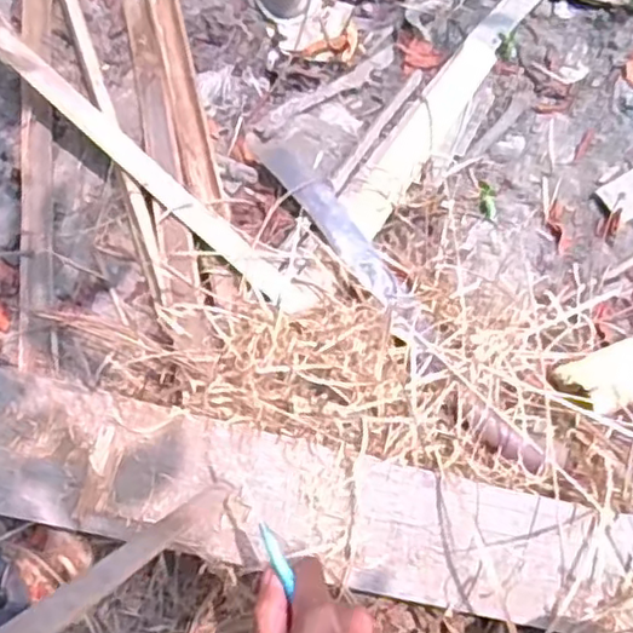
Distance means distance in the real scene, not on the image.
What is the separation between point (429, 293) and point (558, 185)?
19.5 cm

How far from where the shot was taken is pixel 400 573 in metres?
0.57

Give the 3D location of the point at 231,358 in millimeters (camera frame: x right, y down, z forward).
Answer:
(-71, 35, 638)

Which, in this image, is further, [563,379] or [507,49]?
[507,49]

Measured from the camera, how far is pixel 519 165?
31.31 inches

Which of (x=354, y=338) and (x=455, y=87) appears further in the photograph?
(x=455, y=87)

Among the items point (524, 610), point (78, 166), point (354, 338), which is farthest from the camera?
point (78, 166)

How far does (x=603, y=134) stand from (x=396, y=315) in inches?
12.56

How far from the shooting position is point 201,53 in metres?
0.85

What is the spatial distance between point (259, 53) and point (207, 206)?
0.21 meters

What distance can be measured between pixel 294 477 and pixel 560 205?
41.9 cm

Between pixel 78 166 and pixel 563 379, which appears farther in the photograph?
pixel 78 166

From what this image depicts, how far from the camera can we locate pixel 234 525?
1.879 feet

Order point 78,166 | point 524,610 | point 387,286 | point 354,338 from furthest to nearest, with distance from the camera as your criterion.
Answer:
point 78,166 → point 387,286 → point 354,338 → point 524,610

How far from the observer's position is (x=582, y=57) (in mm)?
840

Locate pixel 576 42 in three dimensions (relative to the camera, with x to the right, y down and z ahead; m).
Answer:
(0.287, -0.302, 0.845)

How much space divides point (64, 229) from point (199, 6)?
0.995ft

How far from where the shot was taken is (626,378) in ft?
2.29

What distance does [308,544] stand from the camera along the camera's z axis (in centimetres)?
57.0

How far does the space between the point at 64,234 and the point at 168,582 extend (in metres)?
0.35

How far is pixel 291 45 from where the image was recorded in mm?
857

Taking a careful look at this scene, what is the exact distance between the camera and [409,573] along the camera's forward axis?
57.4 cm

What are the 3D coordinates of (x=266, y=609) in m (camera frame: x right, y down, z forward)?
(-0.029, 0.172, 0.446)
